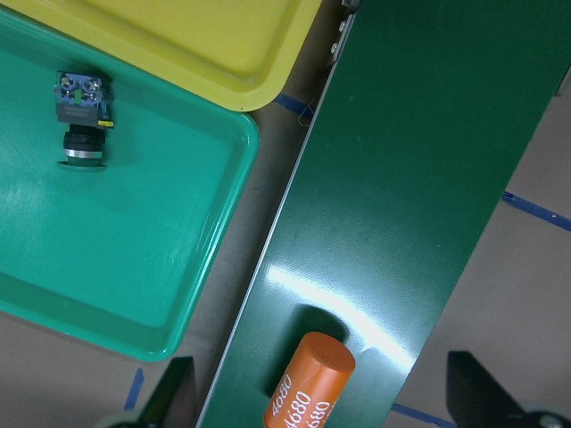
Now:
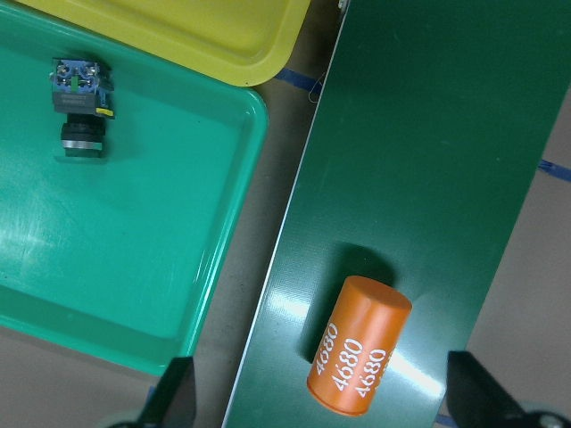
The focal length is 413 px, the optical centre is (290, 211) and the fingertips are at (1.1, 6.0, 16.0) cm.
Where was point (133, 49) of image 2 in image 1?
[135, 67]
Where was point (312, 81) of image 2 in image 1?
[303, 106]
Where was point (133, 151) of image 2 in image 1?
[131, 157]
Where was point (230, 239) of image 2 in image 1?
[219, 246]
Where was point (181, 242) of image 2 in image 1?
[173, 243]
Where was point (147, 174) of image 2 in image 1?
[143, 180]
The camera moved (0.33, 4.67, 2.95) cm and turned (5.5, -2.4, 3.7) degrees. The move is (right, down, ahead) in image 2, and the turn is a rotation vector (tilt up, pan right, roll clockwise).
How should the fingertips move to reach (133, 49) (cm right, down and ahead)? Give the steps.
Match in image 1: (135, 67)
Lens distortion: small
Corrected for the turn = (135, 67) rotated by (-5.5, 2.4, -3.7) degrees = (151, 121)
Parallax in y = 121 - 49 = 72 px
Pixels from centre = 121 - 211 = -90 px
Depth = (focal length * move down - pixels from centre * move ahead) / parallax = (413 * 4.67 - (-90) * 2.95) / 72 = (1928.71 - (-265.5)) / 72 = 2194.21 / 72 = 30.5 cm
Right of the camera = (x - centre x) * depth / focal length = (133 - 290) * 30.5 / 413 = -11.6 cm
Down from the camera = (y - centre y) * depth / focal length = (49 - 211) * 30.5 / 413 = -12.0 cm
From the fingertips = (right, down, depth) - fingertips = (-11.6, -12.0, 30.5) - (1.1, 6.0, 16.0) = (-12.7, -18.0, 14.5) cm
If I closed now, would that point be between the fingertips? no
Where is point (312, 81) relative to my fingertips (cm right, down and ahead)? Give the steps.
Match in image 1: (303, 106)
Lens distortion: small
Corrected for the turn = (303, 106) rotated by (-5.5, 2.4, -3.7) degrees = (315, 146)
Parallax in y = 146 - 81 = 65 px
Pixels from centre = 146 - 211 = -65 px
Depth = (focal length * move down - pixels from centre * move ahead) / parallax = (413 * 4.67 - (-65) * 2.95) / 65 = (1928.71 - (-191.75)) / 65 = 2120.46 / 65 = 32.6 cm
Right of the camera = (x - centre x) * depth / focal length = (312 - 290) * 32.6 / 413 = 1.7 cm
Down from the camera = (y - centre y) * depth / focal length = (81 - 211) * 32.6 / 413 = -10.3 cm
From the fingertips = (right, down, depth) - fingertips = (1.7, -10.3, 32.6) - (1.1, 6.0, 16.0) = (0.6, -16.3, 16.6) cm
If I closed now, would that point be between the fingertips? no
